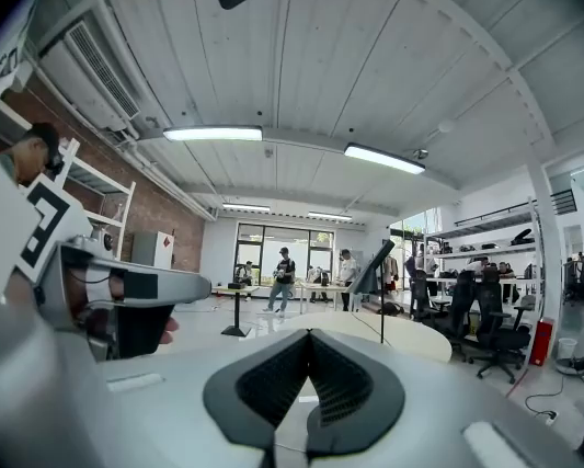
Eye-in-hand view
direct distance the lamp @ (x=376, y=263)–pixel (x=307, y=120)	160 cm
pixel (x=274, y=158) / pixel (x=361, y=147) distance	123 cm
